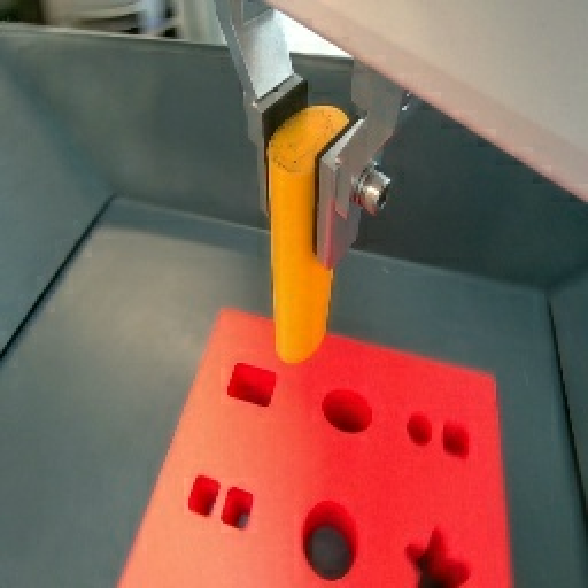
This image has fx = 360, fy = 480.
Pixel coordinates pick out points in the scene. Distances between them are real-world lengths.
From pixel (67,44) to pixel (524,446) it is 0.552 m.
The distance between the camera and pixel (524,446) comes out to 0.299 m.
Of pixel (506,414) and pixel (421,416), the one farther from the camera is pixel (506,414).
